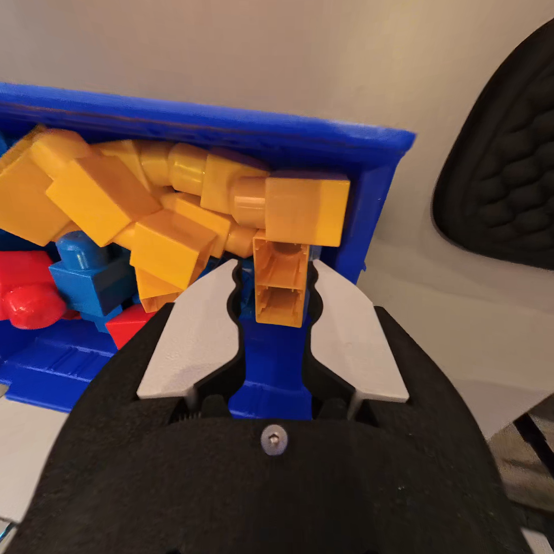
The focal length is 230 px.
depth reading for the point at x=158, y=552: 36 mm
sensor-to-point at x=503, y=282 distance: 184 mm
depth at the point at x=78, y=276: 158 mm
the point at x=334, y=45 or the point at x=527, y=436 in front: the point at x=334, y=45
